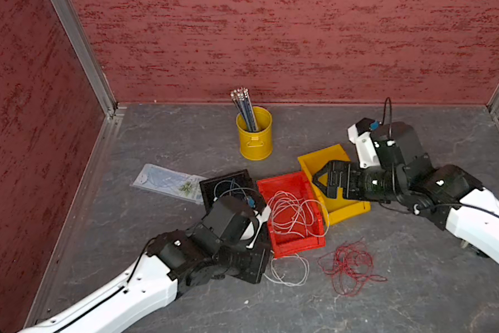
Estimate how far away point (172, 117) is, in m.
1.209
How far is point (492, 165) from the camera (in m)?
1.105
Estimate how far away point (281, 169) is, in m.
1.091
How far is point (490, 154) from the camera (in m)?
1.130
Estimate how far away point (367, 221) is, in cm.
98.9
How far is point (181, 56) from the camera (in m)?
1.138
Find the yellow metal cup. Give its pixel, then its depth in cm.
(253, 146), 106.1 cm
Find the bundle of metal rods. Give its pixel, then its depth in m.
(241, 96), 1.008 m
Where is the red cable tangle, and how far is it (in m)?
(348, 267), 0.920 m
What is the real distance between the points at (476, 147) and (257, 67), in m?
0.664
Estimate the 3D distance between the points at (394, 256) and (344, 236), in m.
0.122
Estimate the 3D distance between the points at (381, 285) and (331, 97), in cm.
58.6
